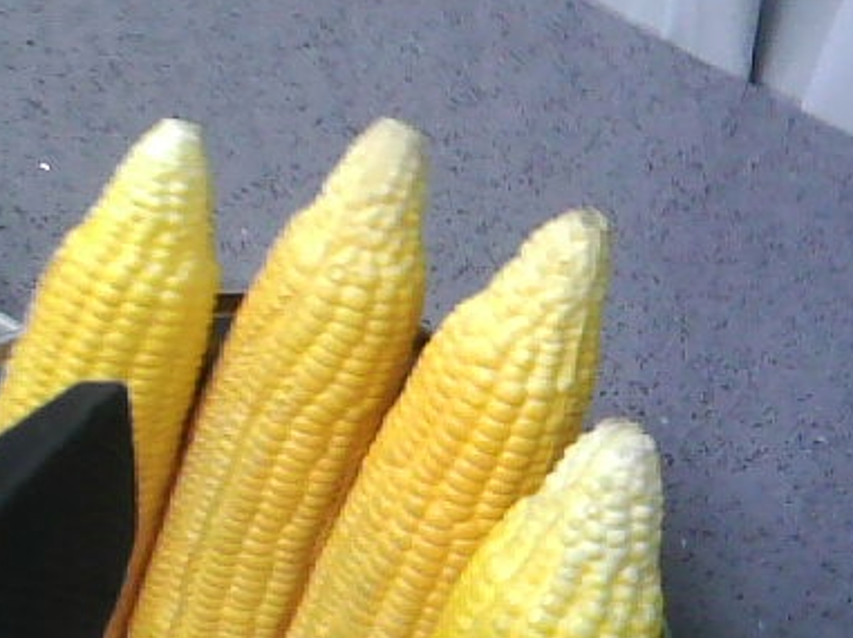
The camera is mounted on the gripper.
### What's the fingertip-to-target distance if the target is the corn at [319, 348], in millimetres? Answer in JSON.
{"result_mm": 146}

